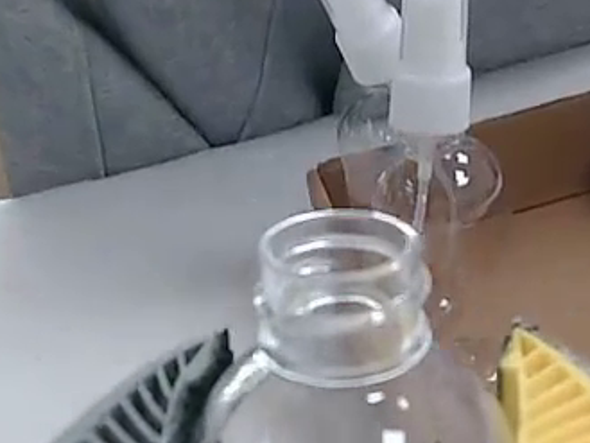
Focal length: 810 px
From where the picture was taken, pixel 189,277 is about 38.4 centimetres away.
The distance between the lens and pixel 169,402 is 10.2 centimetres.
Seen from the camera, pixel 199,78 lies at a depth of 43.5 centimetres.
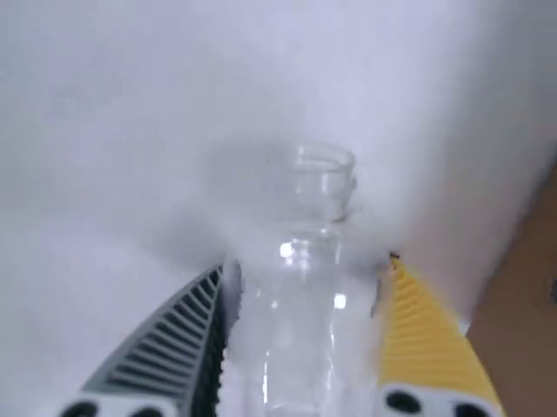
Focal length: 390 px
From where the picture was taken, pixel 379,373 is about 8.1 centimetres away.
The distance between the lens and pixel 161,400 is 7.4 centimetres.
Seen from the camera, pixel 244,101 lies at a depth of 11.8 centimetres.
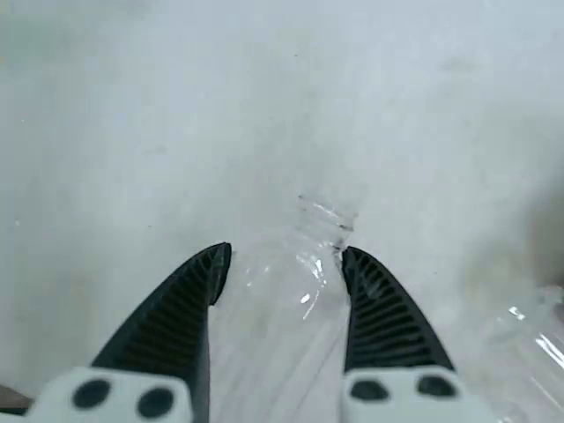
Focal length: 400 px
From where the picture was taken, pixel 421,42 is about 26.0 centimetres away.
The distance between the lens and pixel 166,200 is 22.5 centimetres.
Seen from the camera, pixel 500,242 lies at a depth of 21.3 centimetres.
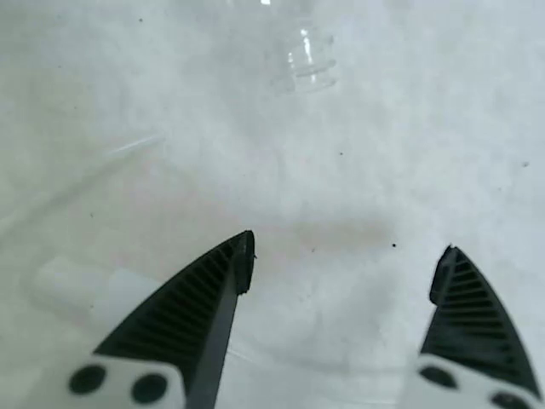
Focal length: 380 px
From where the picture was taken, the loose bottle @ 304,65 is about 14.2 centimetres away.
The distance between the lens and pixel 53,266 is 14.5 centimetres.
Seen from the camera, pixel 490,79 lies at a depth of 14.4 centimetres.
